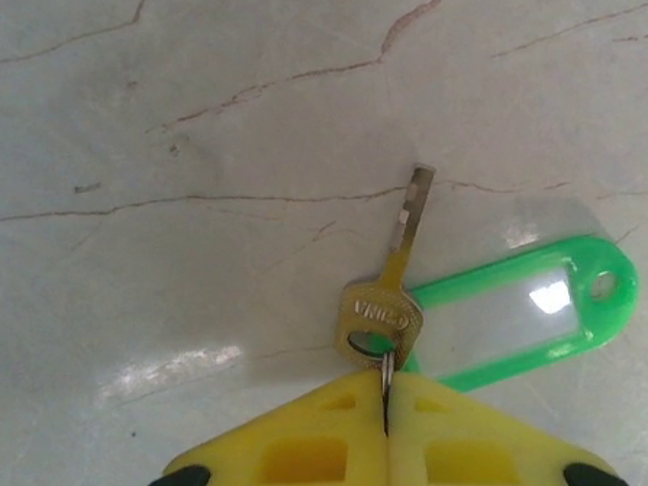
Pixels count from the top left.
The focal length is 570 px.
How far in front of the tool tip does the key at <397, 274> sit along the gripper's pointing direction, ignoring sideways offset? It's 12 mm.
